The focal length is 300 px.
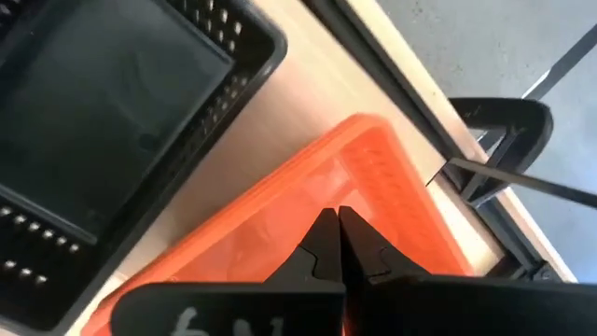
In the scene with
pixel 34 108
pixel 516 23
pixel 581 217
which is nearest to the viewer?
pixel 34 108

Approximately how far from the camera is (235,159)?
19.5cm

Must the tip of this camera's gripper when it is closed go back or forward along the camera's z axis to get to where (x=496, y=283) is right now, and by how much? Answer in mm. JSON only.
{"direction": "back", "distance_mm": 74}

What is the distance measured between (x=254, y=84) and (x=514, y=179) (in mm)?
209

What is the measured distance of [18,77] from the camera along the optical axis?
149 mm

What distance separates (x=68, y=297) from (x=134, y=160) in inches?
2.87

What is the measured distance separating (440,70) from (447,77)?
0.039 metres

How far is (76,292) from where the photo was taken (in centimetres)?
12.7

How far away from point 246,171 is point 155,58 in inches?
3.27

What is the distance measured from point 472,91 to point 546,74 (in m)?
0.376

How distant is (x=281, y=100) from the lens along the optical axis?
0.194 meters

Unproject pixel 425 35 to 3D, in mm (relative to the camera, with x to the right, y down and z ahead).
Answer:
(447, -490, 1094)

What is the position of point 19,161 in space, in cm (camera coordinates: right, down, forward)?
(-14.8, -0.5, 15.6)

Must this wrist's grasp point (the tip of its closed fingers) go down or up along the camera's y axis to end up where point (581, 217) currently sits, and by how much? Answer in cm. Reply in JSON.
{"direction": "down", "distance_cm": 24.3}

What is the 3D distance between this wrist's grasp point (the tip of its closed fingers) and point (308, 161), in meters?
0.036

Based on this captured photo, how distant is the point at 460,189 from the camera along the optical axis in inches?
10.01

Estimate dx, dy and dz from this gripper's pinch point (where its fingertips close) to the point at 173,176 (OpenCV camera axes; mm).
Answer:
(-65, -16, 17)

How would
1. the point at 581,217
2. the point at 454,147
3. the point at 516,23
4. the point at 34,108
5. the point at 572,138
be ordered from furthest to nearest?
1. the point at 581,217
2. the point at 572,138
3. the point at 516,23
4. the point at 454,147
5. the point at 34,108

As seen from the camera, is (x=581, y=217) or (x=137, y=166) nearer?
(x=137, y=166)

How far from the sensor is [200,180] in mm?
193

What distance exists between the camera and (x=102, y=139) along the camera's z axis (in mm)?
163

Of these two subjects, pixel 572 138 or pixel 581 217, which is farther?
pixel 581 217

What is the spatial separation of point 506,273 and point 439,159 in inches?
6.42

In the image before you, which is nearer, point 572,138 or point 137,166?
point 137,166

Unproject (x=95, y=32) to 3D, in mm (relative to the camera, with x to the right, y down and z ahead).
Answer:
(-107, -71, 154)

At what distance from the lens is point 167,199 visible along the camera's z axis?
0.122m

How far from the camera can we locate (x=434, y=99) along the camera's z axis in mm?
235
